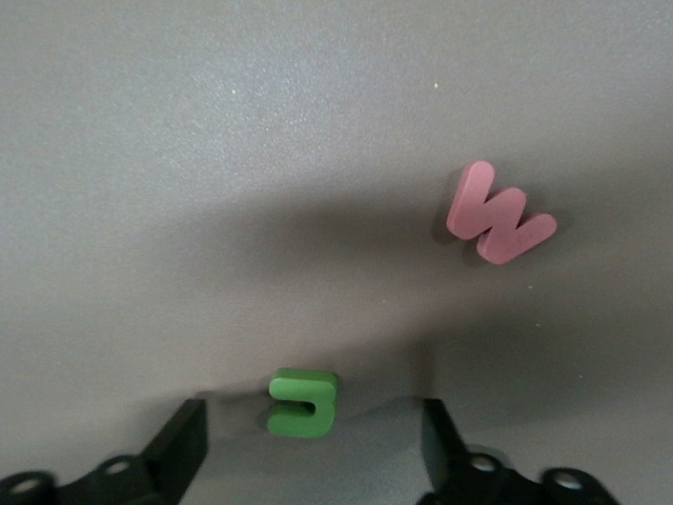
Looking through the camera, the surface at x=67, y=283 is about 5.6 inches away.
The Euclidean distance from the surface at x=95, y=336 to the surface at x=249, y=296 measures 2.3 inches.
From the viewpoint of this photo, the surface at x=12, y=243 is 5.5 inches away.
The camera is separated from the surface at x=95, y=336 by 5.7 inches.
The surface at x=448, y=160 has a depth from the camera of 5.3 inches.
